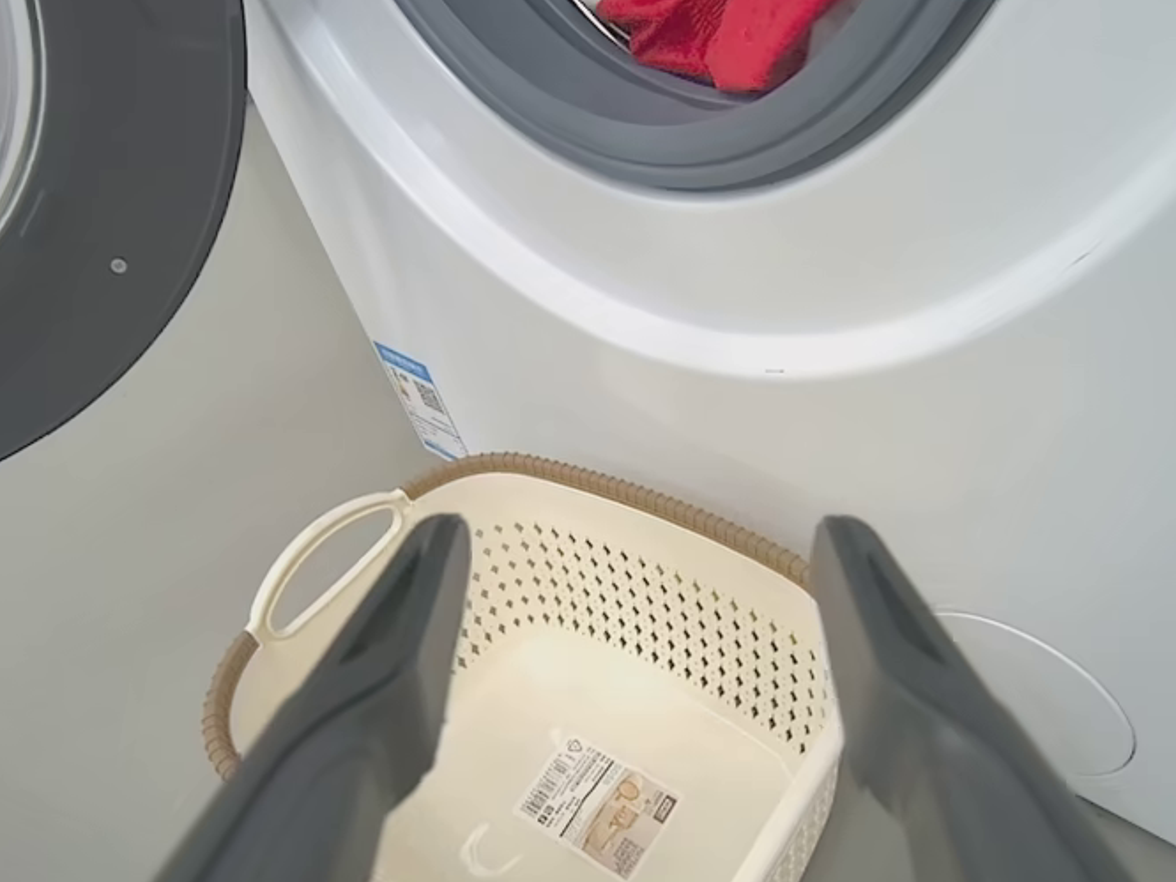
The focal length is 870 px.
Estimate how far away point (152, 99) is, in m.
0.412
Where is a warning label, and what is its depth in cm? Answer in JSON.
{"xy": [602, 805], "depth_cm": 46.2}
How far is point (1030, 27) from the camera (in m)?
0.234
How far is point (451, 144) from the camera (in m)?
0.447
